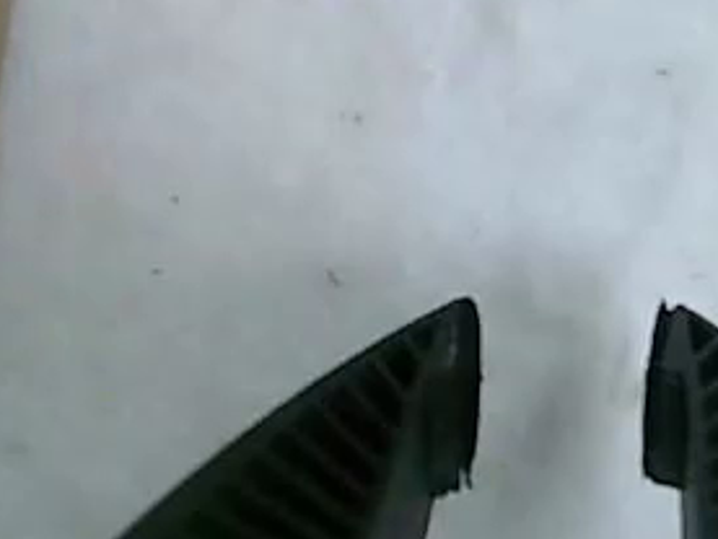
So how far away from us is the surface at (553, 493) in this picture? 0.176 m
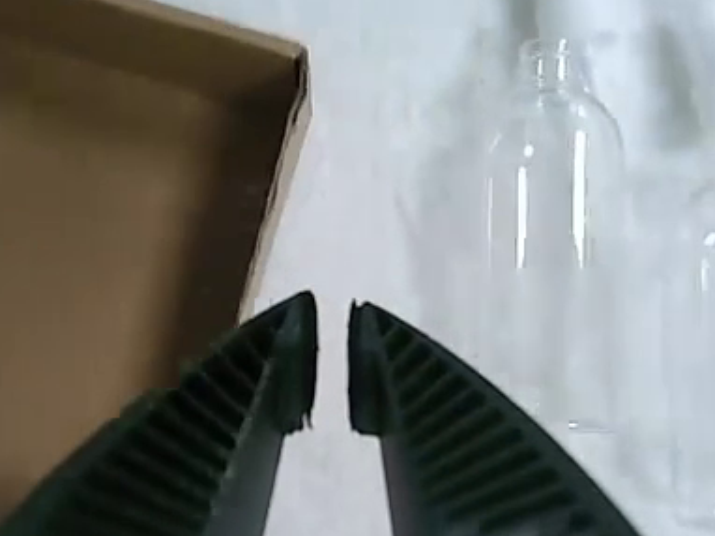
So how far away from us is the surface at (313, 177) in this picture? 0.261 m
